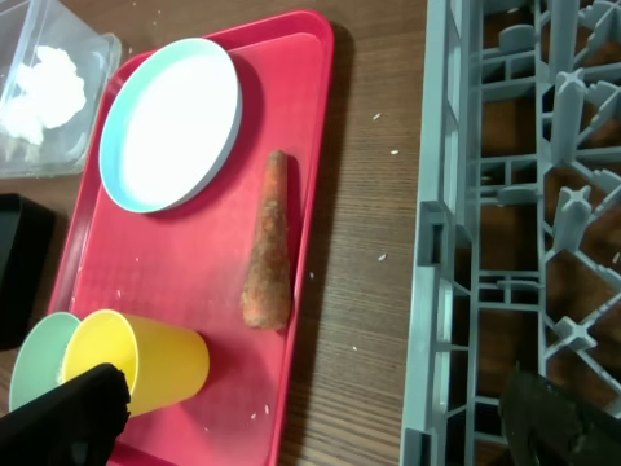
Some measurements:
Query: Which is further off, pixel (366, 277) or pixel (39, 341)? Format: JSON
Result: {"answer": "pixel (39, 341)"}
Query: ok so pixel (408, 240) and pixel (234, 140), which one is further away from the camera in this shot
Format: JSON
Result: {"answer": "pixel (234, 140)"}
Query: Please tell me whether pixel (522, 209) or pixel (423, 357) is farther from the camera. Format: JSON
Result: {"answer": "pixel (522, 209)"}
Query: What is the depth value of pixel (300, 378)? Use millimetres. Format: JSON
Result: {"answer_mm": 303}
